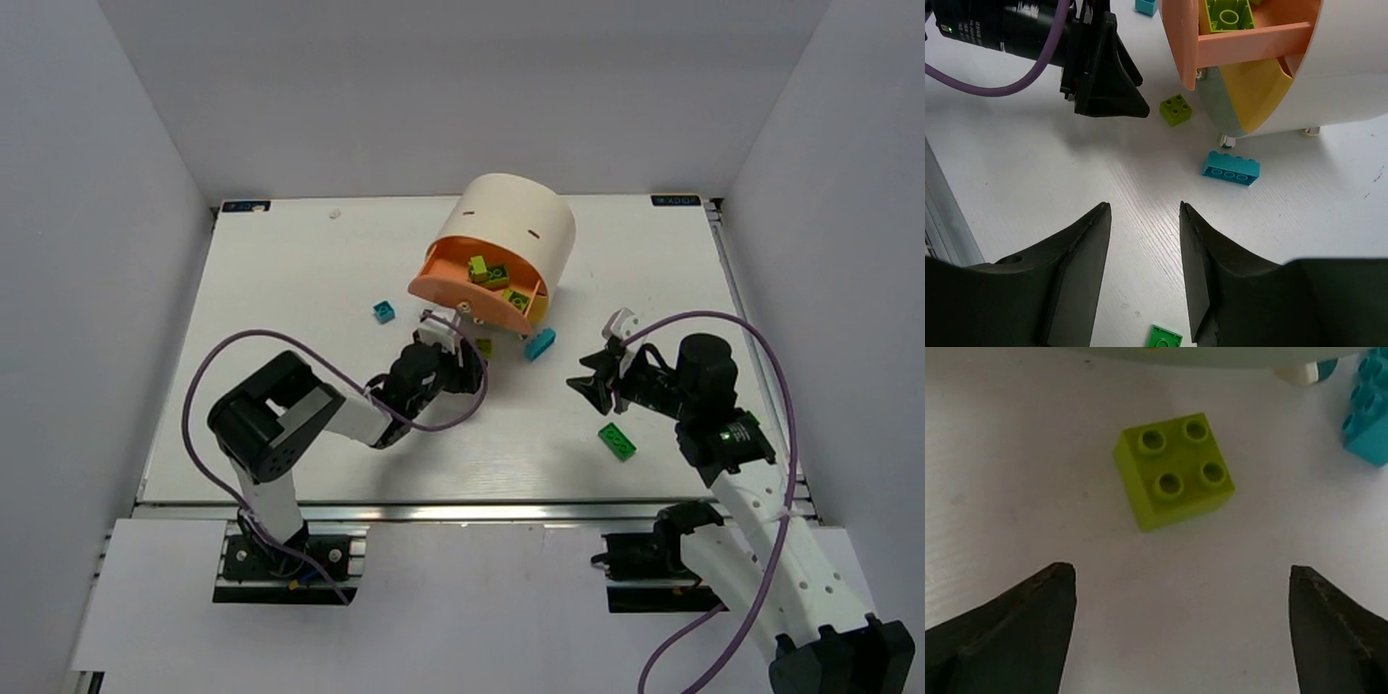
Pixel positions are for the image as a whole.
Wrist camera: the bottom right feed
**Question:** If we only count the gripper's forward direction, how far is the lime brick at (1173, 471) from the fingertips in inches? Return JSON.
**Answer:** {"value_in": 1.6}

